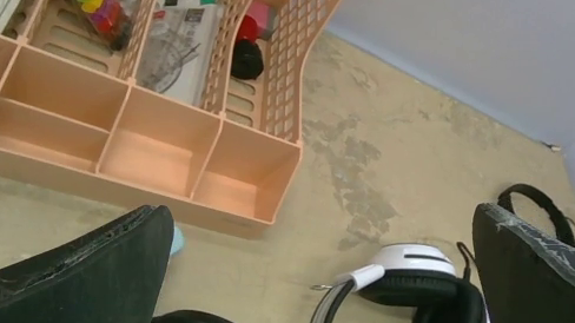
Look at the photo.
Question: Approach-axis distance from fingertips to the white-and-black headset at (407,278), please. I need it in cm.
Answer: ~14.6 centimeters

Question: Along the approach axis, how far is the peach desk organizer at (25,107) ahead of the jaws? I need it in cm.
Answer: ~18.3 centimeters

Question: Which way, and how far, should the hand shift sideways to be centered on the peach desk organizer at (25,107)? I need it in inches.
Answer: 9.1 inches left

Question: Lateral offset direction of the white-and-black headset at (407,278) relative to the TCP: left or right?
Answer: right

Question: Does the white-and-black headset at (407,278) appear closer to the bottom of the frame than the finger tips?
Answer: yes

